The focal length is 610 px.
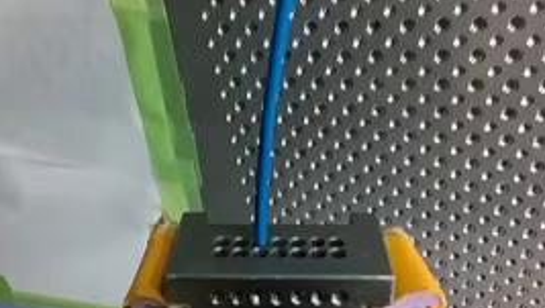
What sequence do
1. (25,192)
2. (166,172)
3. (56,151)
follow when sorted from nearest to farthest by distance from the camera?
(166,172) → (56,151) → (25,192)

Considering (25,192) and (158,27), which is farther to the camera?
(25,192)

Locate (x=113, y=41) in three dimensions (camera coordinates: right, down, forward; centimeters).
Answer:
(-11.5, -8.1, 44.6)

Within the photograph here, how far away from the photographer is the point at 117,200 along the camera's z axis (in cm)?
55.7

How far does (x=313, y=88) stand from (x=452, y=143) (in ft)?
0.33

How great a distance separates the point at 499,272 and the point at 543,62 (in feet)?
0.60

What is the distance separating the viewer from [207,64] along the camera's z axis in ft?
1.41

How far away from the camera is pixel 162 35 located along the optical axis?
1.401ft

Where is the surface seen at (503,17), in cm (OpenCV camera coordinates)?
(13.1, -7.7, 35.1)

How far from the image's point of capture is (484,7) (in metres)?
0.35

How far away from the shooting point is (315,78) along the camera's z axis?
41.4 centimetres

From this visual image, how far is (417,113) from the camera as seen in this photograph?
405 mm

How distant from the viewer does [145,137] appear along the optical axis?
1.620 ft

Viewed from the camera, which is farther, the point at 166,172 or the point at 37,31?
the point at 166,172

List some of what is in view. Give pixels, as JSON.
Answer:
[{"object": "connector", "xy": [280, 266]}, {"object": "blue cable", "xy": [274, 103]}]

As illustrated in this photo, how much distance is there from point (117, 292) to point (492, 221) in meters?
0.40

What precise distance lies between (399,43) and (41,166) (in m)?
0.36

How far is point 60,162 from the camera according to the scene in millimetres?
557
